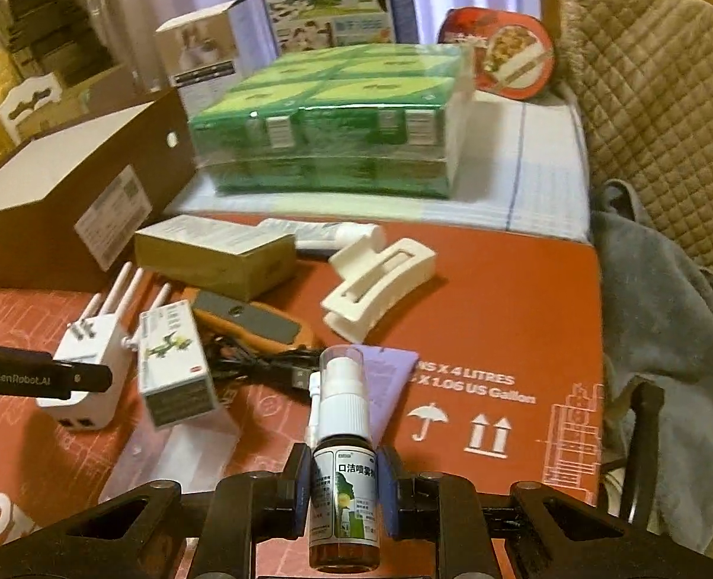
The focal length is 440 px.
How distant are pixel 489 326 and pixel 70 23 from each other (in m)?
2.328

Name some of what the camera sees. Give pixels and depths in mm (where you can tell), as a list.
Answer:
- small brown spray bottle [344, 407]: 143 mm
- repeater [88, 355]
- cloth-draped chair [666, 307]: 507 mm

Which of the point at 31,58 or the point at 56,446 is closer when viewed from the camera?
the point at 56,446

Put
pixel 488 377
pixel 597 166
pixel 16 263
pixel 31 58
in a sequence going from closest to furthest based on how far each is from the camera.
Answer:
pixel 488 377 < pixel 16 263 < pixel 597 166 < pixel 31 58

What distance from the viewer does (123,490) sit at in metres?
0.233

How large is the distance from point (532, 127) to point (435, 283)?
311mm

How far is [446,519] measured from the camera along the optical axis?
0.073 m

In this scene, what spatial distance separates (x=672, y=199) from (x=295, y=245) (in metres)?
0.645

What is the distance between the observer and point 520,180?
0.413m

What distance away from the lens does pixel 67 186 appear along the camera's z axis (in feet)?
1.129

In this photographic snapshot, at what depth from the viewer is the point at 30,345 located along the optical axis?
359 mm

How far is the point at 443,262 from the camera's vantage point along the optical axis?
0.341 m

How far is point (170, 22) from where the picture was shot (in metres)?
0.618

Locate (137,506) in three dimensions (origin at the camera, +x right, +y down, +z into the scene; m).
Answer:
(-0.044, 0.042, 0.073)

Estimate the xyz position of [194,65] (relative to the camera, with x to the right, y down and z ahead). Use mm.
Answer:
(-265, -385, 646)

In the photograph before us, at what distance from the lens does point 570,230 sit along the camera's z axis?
0.349 m

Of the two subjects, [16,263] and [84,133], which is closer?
[16,263]

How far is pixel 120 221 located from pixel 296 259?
0.683ft
